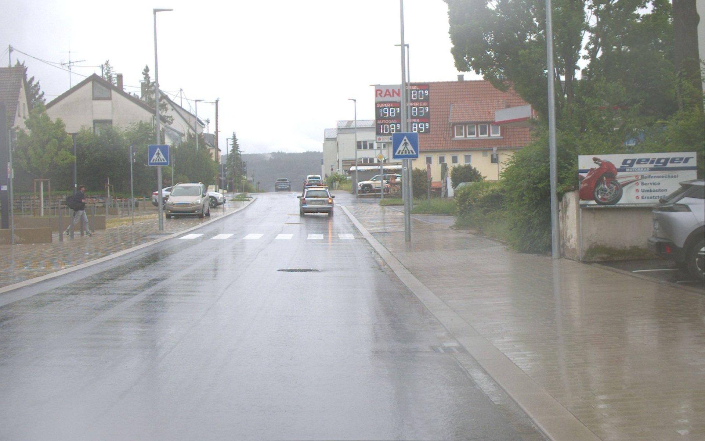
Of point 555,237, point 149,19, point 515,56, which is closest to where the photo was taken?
point 555,237

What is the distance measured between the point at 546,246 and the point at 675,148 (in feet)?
13.3

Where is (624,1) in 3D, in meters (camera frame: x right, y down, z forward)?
(8.20, -6.38, 37.67)

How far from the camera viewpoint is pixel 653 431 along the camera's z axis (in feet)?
25.9

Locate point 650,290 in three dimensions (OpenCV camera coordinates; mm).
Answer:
(5692, 1401, 23854)

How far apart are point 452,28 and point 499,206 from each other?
880 centimetres

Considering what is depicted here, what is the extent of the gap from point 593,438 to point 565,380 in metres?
2.44

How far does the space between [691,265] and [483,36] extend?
18.7 metres

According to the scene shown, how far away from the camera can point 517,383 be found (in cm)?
1014

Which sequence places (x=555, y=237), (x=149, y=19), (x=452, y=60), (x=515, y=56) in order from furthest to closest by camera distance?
(x=149, y=19)
(x=515, y=56)
(x=452, y=60)
(x=555, y=237)

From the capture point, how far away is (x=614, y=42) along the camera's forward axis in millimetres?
37908

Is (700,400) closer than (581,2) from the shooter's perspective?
Yes

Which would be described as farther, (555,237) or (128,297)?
(128,297)

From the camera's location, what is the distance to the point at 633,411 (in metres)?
8.68

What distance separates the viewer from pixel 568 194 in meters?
25.1

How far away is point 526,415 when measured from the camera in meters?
8.80

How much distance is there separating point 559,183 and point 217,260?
21944 millimetres

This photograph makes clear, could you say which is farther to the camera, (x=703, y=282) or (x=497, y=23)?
(x=497, y=23)

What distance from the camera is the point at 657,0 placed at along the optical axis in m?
37.5

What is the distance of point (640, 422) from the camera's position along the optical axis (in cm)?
830

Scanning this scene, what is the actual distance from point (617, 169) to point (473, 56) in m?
14.3

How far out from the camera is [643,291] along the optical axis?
78.5 ft

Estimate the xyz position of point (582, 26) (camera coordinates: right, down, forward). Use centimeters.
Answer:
(664, -537, 3589)
